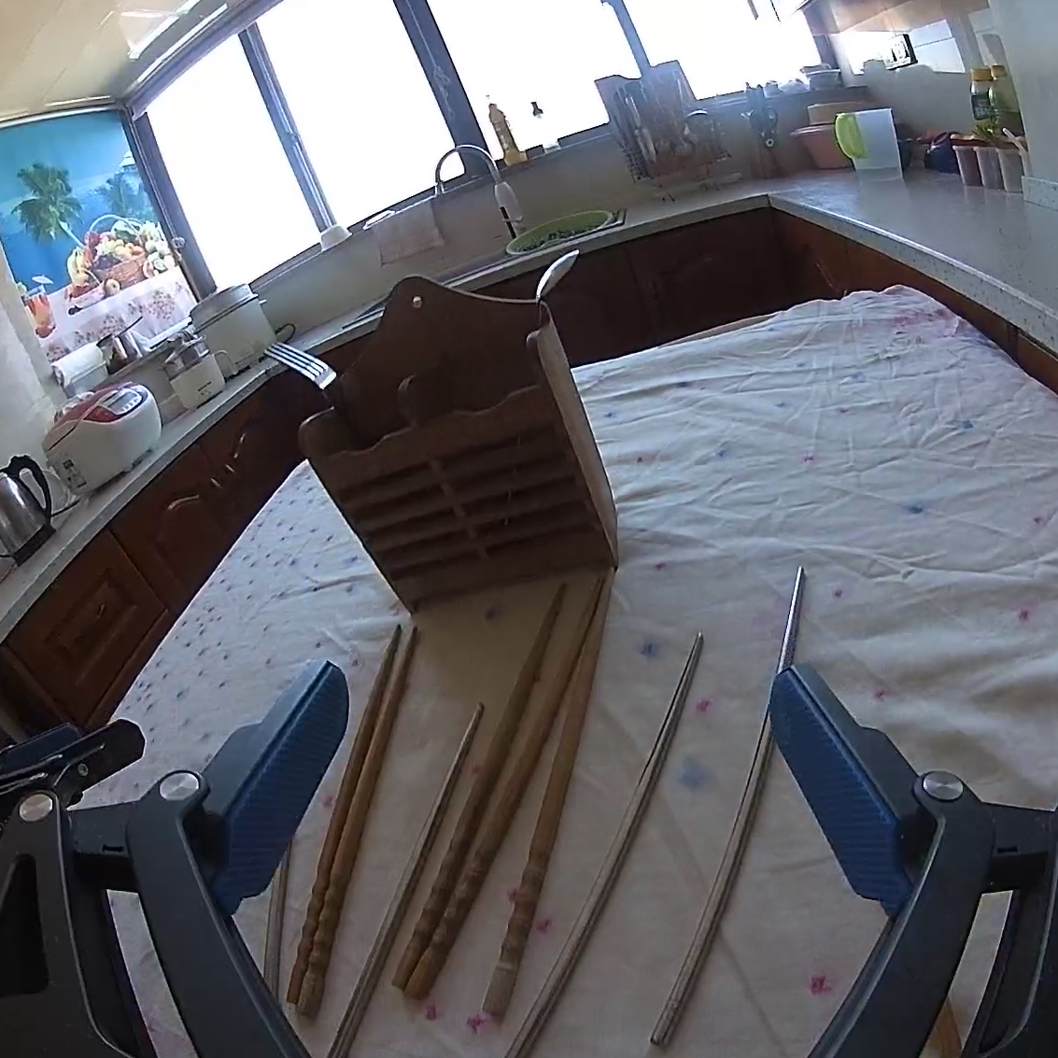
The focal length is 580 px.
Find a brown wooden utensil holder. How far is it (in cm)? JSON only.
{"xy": [457, 451], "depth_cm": 29.5}
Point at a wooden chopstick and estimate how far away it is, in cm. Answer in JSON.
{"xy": [384, 674], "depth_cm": 31.3}
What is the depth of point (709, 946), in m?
0.143
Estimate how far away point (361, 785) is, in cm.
24.5
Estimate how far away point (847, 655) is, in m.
0.219
